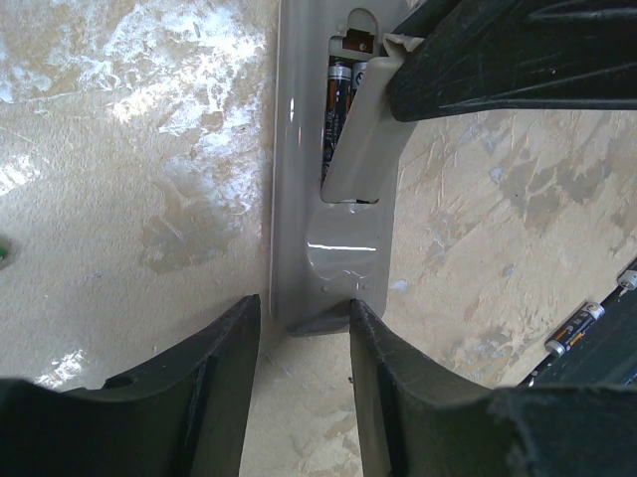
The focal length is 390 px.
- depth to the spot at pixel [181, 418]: 0.063 meters
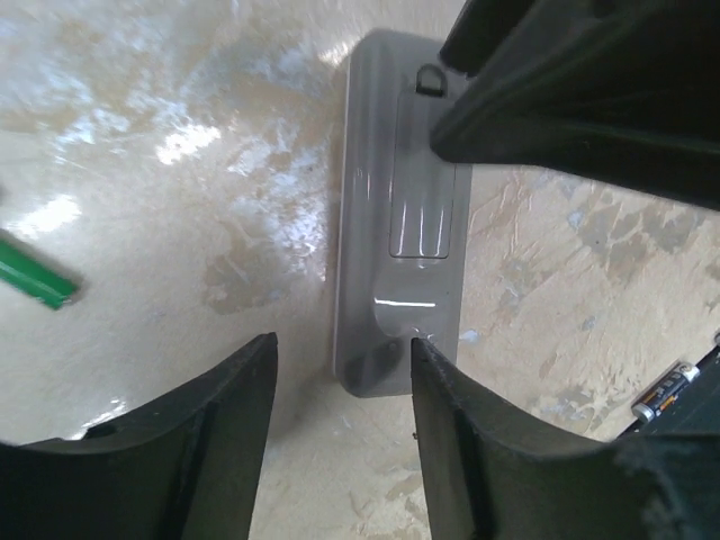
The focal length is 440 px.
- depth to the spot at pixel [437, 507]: 0.095 meters
